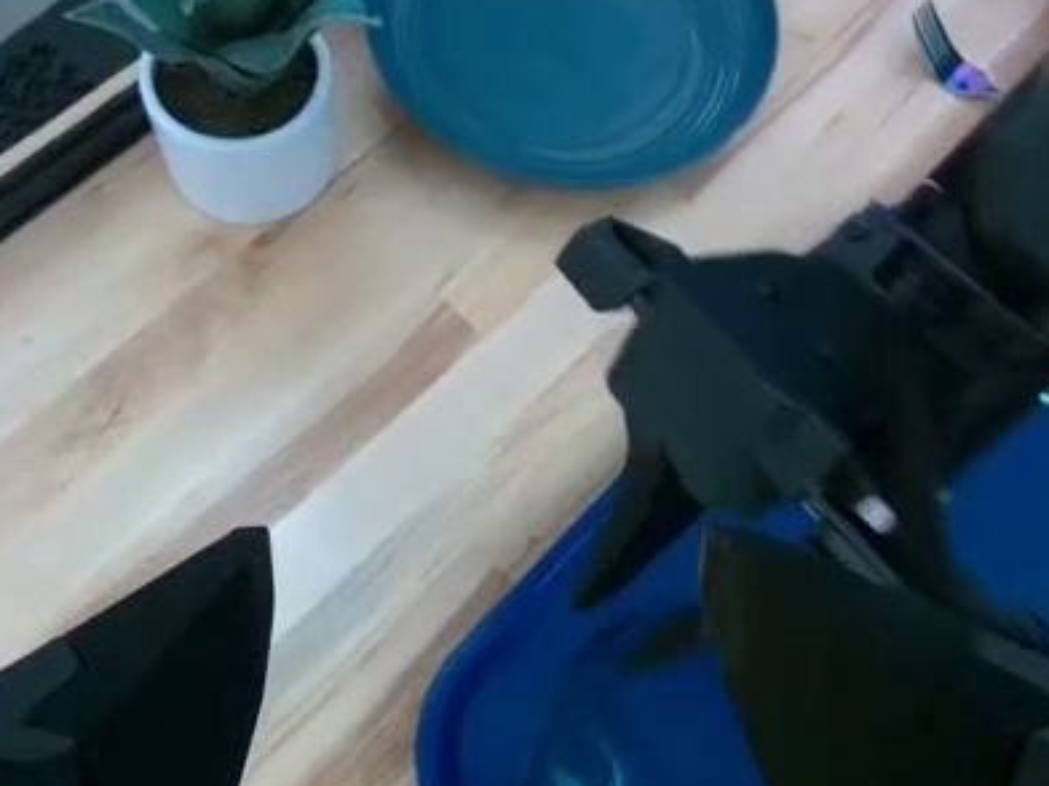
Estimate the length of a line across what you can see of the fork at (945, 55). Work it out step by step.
Real size ≈ 6.7 cm
Endpoints: (914, 14), (977, 97)
Apparent size = √((977 − 914)² + (97 − 14)²) = 104 px
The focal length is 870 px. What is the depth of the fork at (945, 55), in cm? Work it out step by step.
Distance = focal length × real size / apparent size = 870 × 6.7 / 104 = 56.0 cm
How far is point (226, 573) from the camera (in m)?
0.089
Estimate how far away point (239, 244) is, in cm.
49.3
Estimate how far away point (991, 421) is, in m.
0.205
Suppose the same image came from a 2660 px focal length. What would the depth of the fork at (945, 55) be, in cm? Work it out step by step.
Distance = focal length × real size / apparent size = 2660 × 6.7 / 104 = 171.4 cm
